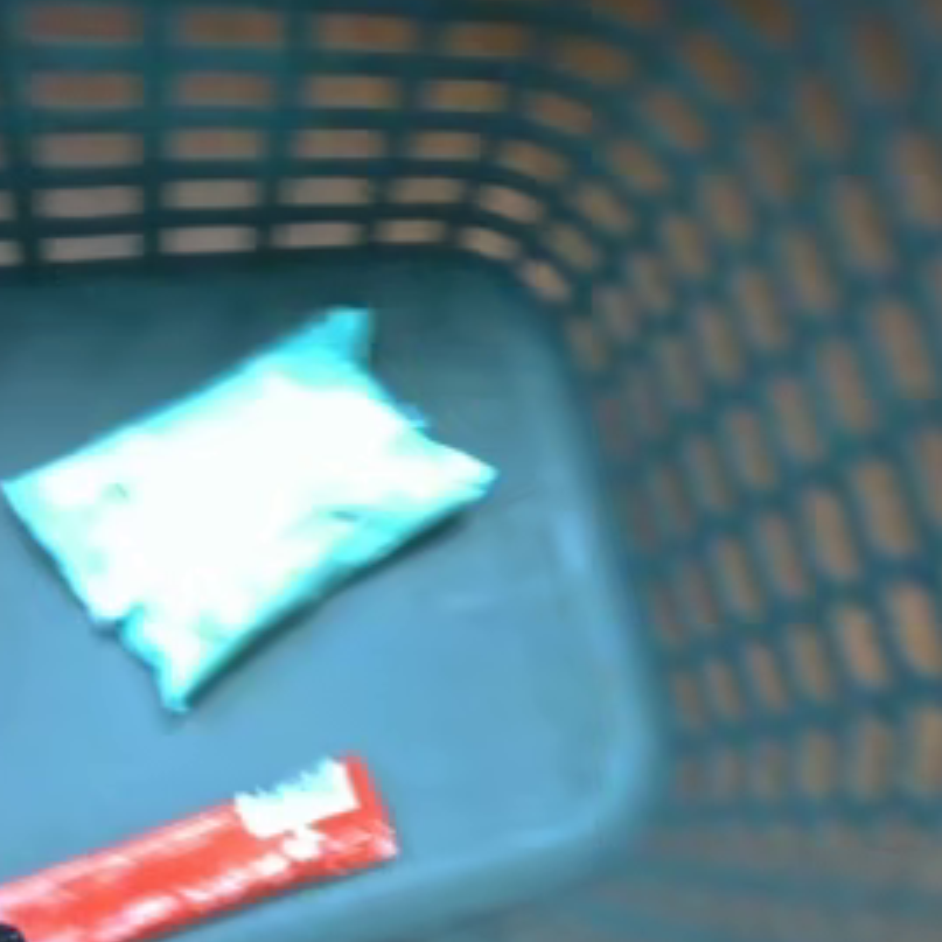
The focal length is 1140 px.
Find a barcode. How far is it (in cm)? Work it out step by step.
Pixel: (278, 810)
Edge pixels: (242, 824), (349, 781)
Apparent size = sqrt((349 - 242)**2 + (824 - 781)**2) = 115 px
Real size ~ 3.4 cm
Distance = focal length * real size / apparent size = 1140 * 3.4 / 115 = 33.7 cm
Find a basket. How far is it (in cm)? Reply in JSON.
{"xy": [922, 663], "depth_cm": 29.4}
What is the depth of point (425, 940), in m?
0.352
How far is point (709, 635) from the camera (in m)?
0.376
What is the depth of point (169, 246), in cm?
36.4
